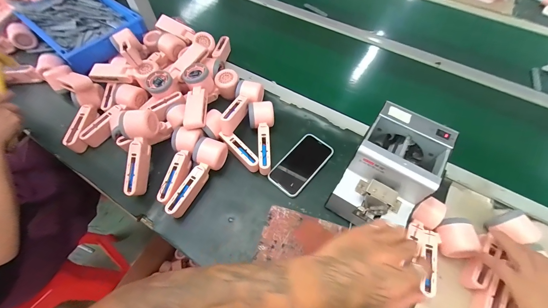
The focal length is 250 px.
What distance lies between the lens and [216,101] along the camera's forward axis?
1.970 feet

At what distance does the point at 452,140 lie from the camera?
0.388 metres

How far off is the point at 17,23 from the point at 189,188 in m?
0.654

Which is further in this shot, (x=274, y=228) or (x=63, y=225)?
(x=63, y=225)

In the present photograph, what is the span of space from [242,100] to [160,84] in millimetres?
189

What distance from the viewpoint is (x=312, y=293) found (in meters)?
0.270

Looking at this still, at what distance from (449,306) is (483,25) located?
0.969 m

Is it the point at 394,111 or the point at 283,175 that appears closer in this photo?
the point at 394,111

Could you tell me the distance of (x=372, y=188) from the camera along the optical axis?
1.294 ft

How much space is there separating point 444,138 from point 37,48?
99.8 cm

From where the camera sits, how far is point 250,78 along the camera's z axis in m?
0.660

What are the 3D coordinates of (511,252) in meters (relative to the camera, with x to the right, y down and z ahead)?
(0.343, 0.142, 0.354)

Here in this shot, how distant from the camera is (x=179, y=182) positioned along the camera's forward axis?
47.8 cm

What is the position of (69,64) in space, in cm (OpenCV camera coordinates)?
(-48.0, -21.1, 57.6)

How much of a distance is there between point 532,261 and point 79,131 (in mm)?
806

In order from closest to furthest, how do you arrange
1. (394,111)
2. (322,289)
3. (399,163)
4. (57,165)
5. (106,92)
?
(322,289)
(399,163)
(394,111)
(106,92)
(57,165)

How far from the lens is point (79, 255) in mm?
1204

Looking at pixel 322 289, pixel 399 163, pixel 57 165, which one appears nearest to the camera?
pixel 322 289

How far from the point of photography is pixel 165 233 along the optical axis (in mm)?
457

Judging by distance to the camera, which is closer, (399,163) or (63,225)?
(399,163)

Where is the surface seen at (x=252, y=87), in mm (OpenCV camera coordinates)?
(-49, -153, 559)

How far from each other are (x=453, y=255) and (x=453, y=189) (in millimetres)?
152

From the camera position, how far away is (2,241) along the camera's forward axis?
0.447 metres
